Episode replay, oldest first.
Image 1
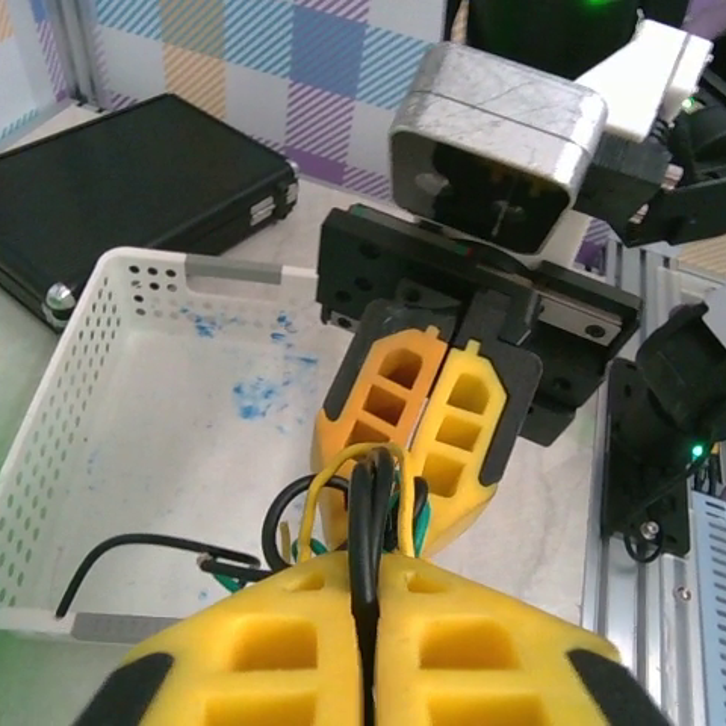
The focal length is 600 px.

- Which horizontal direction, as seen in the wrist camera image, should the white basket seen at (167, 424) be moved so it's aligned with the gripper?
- right
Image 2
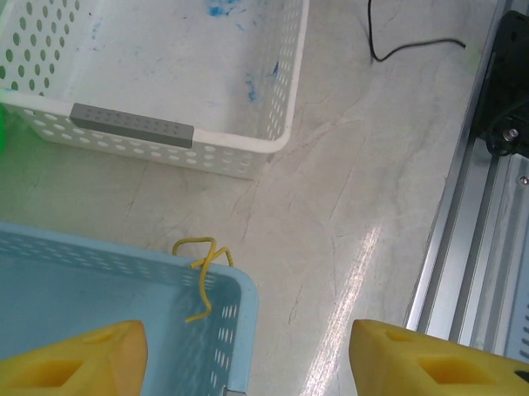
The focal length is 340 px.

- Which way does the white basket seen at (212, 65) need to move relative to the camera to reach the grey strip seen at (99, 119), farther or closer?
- closer
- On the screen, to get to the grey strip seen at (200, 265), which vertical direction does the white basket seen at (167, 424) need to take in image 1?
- up
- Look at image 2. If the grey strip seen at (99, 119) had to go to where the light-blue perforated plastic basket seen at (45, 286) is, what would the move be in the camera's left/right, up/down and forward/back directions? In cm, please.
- left: 5.8 cm, down: 11.7 cm, forward: 3.8 cm
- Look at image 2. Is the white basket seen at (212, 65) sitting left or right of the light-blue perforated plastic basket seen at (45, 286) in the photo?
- right
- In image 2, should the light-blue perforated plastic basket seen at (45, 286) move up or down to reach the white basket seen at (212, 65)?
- up
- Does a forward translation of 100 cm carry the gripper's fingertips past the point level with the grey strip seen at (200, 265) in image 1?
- yes
